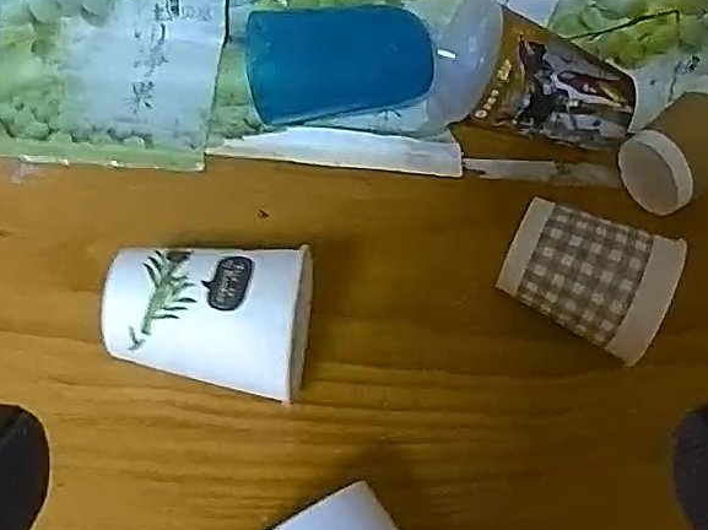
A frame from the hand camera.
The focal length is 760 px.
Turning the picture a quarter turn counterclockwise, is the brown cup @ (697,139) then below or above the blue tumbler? Above.
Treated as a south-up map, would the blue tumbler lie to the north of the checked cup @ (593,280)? No.
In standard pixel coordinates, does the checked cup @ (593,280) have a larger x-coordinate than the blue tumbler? Yes.
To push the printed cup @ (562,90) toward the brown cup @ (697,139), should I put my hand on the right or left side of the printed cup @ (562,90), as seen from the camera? Left.
